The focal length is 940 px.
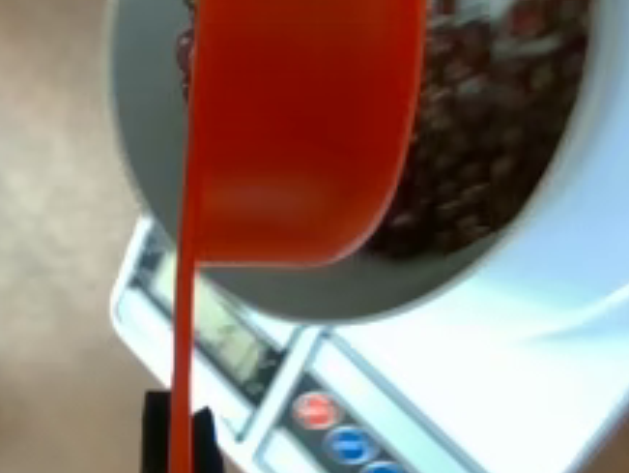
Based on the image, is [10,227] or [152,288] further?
[10,227]

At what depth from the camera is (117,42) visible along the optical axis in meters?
0.229

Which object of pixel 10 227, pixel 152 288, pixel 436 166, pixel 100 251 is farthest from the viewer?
pixel 10 227

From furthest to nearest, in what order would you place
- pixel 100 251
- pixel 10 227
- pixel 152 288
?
pixel 10 227
pixel 100 251
pixel 152 288

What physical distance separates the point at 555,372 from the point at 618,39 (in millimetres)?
83

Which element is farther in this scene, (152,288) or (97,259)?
(97,259)

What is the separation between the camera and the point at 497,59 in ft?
0.697

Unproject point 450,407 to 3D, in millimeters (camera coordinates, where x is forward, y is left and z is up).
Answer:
(250, -35, -45)

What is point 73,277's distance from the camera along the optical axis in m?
0.366

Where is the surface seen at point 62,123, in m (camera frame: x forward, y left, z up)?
(0.367, 0.101, 0.045)

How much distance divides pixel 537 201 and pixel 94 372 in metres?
0.236

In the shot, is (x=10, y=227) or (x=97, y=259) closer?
(x=97, y=259)

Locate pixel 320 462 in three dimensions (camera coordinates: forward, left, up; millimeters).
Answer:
(280, -1, -67)

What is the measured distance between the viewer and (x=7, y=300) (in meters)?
0.391

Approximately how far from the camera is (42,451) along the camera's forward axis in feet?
1.246

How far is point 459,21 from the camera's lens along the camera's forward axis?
21.7cm

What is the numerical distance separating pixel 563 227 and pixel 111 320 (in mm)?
197

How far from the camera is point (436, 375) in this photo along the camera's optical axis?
25.2cm

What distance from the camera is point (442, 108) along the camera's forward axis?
0.221 meters

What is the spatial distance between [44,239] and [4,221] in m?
0.029

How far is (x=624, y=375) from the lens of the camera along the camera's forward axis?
0.742 feet

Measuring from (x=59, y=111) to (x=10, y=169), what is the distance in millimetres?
40

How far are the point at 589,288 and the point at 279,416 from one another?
0.112 meters
